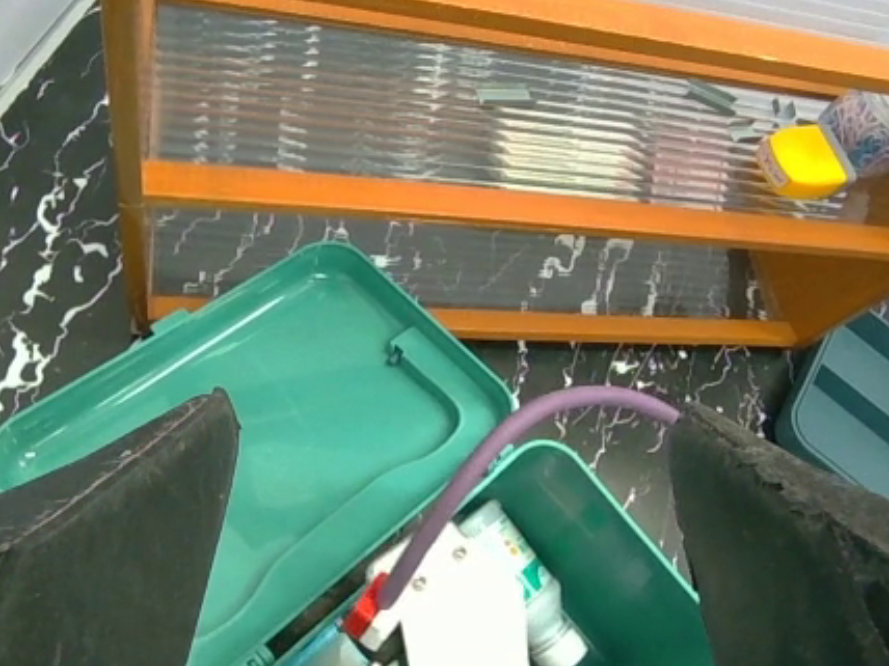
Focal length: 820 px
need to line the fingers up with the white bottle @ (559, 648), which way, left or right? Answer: right
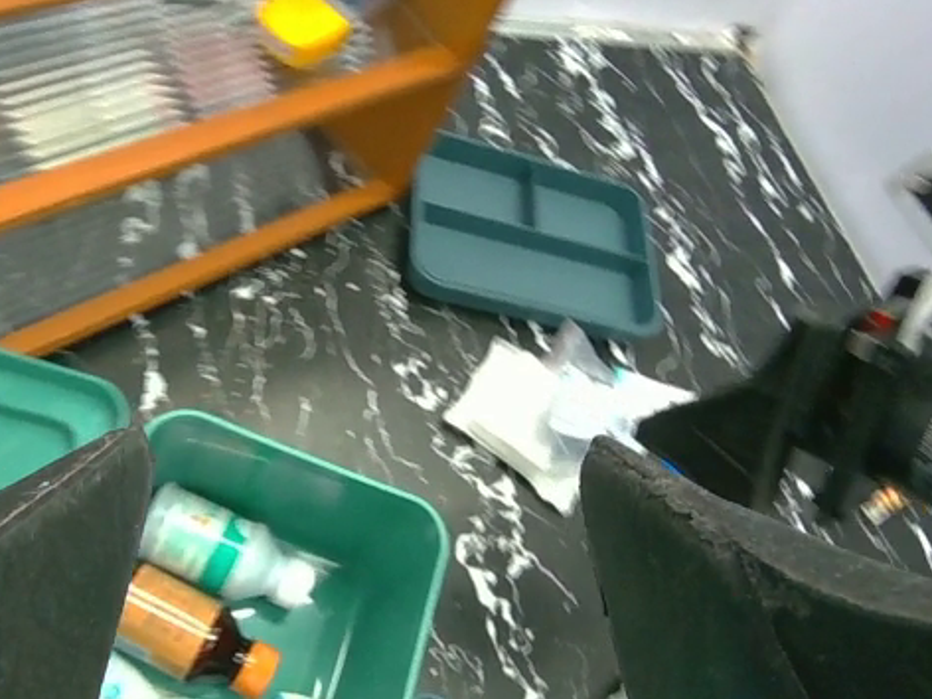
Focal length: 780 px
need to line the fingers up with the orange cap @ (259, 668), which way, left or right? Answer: left
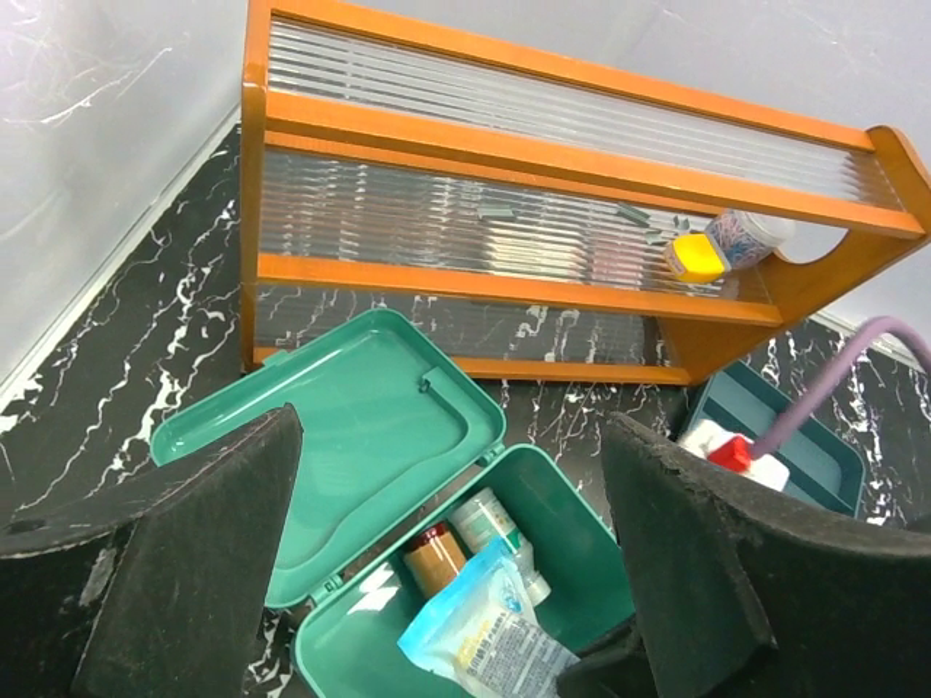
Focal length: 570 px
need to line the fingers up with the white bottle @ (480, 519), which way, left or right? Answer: right
